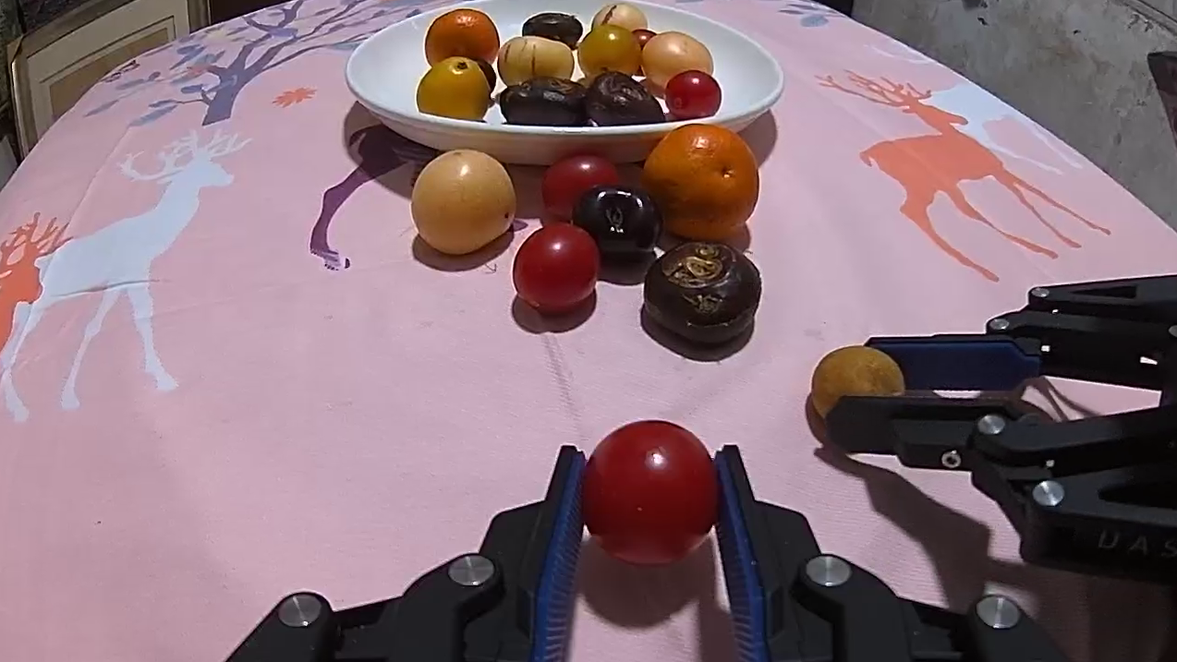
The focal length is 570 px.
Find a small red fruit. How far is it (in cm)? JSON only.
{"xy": [651, 502], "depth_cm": 10.3}
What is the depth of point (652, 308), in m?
0.19
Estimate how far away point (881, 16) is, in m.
1.57
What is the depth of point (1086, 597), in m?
0.12
